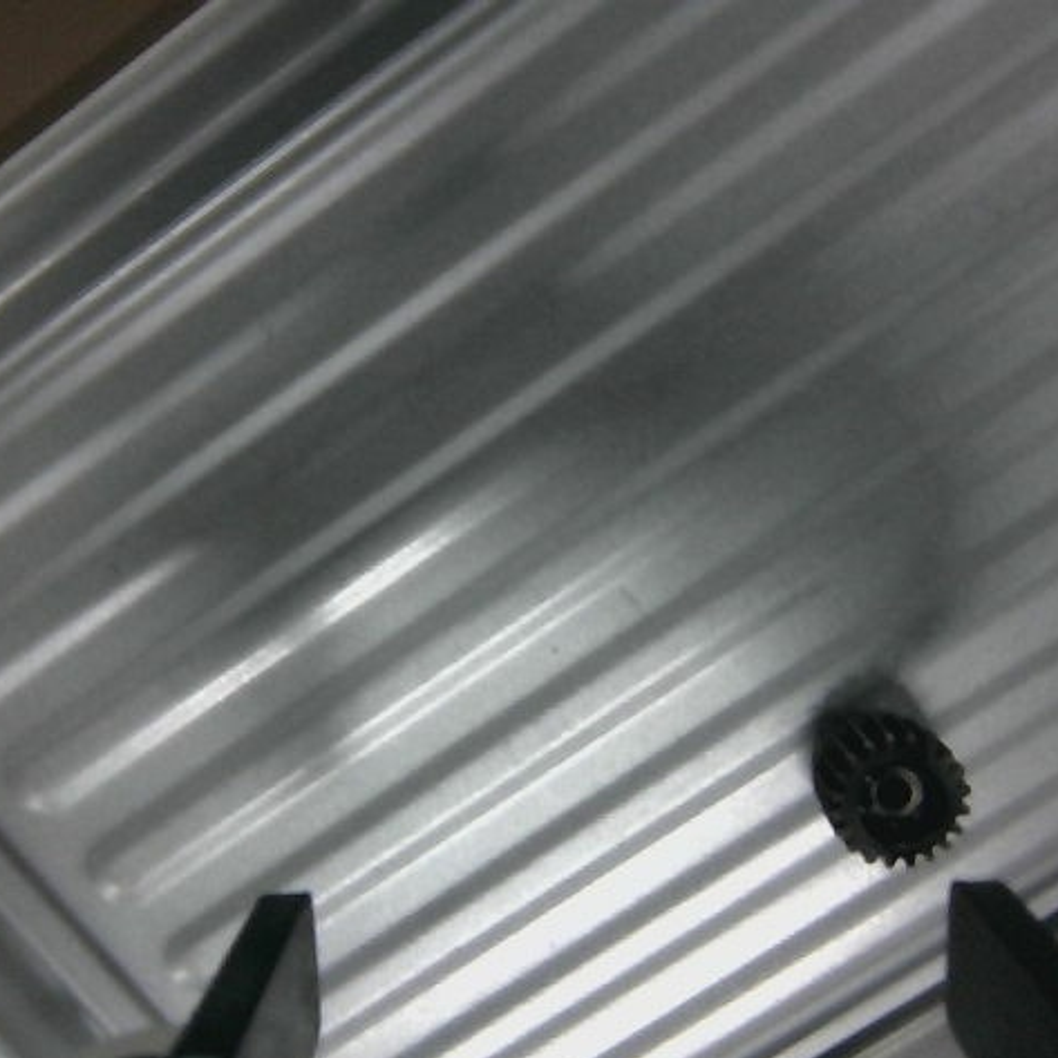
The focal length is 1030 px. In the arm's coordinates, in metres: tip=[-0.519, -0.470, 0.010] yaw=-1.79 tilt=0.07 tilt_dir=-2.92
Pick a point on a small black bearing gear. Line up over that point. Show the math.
Small black bearing gear: at (893, 792)
Going straight down, the gripper lands at: (620, 889)
Gap right in the image: about 0.041 m
Gap up in the image: about 0.020 m
Image right, in the arm's axes = (cos(yaw), sin(yaw)) = (cos(-1.79), sin(-1.79)) = (-0.217, -0.976)
Image up, in the arm's axes = (-sin(yaw), cos(yaw)) = (0.976, -0.217)
Move = gap right * image right + gap up * image up = 0.041 * (-0.217, -0.976) + 0.020 * (0.976, -0.217) = (0.011, -0.044) m
New position = tip + move = (-0.519, -0.470) + (0.011, -0.044) = (-0.508, -0.514) m
Distance to move = sqrt(0.011^2 + (-0.044)^2) = 0.045 m
Lined up before moving (within 0.02 m)? 0.045 >= 0.02, so no
